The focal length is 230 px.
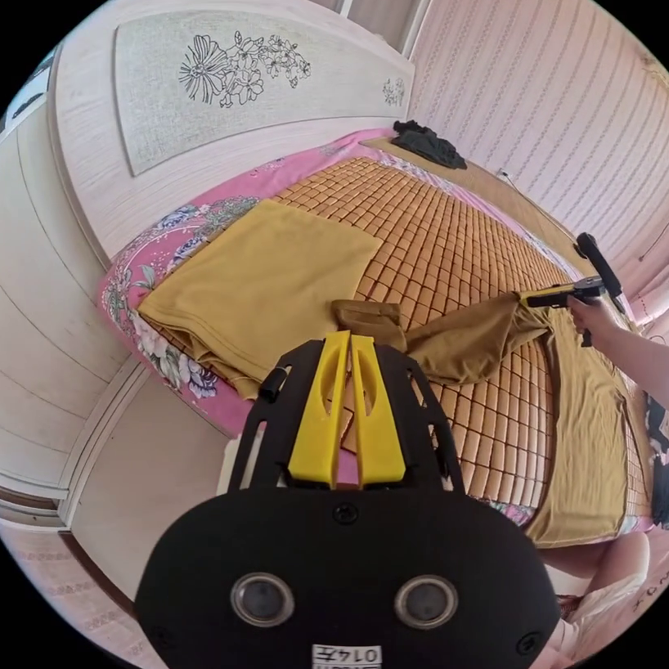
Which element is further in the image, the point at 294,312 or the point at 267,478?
the point at 294,312

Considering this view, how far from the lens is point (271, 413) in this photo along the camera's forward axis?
7.7 cm

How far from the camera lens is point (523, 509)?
197 mm

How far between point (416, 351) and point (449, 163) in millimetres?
1296

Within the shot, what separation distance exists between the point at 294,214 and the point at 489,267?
468 mm

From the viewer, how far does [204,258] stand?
0.992 ft

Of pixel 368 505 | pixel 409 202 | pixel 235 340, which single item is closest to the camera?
pixel 368 505

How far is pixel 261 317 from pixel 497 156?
207.0cm

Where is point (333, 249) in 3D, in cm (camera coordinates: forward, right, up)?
(35.9, -0.3, 13.7)

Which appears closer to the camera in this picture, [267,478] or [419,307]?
[267,478]

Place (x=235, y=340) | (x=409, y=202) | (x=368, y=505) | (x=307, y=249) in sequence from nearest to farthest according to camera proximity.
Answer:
(x=368, y=505)
(x=235, y=340)
(x=307, y=249)
(x=409, y=202)

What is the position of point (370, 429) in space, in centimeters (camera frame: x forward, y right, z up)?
(7.1, 1.2, -3.1)

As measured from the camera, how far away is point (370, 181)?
597mm

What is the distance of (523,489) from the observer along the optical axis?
209 mm

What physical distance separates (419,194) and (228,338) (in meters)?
0.70

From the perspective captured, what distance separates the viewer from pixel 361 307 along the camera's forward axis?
31.6 centimetres

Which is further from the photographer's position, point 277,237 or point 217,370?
point 277,237

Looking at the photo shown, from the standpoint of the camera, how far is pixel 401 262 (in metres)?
0.41

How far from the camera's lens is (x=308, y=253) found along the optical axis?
0.35 metres

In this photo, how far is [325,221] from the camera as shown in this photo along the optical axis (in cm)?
38.8

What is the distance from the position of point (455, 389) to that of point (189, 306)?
0.36 m

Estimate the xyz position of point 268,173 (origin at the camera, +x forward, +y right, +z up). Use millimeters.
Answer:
(523, -187, 433)

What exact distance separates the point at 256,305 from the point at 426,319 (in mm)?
252
